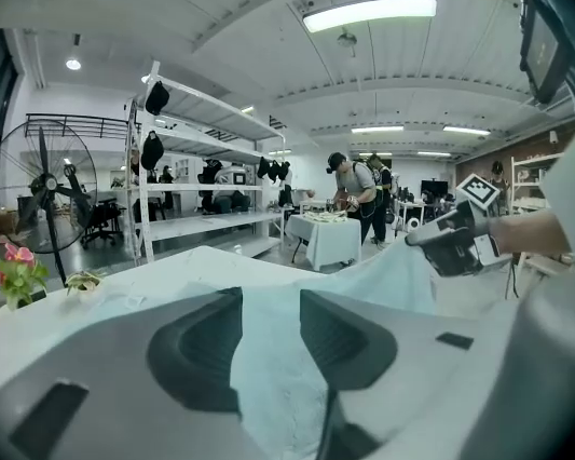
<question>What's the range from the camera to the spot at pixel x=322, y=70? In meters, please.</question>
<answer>about 1.81 m</answer>
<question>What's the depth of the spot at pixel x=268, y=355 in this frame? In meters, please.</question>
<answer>about 0.20 m</answer>
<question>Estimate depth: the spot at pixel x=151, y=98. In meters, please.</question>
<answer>about 0.67 m</answer>
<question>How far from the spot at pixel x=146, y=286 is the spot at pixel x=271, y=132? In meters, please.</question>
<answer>about 2.34 m</answer>
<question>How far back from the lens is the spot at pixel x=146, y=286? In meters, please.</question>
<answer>about 0.30 m</answer>
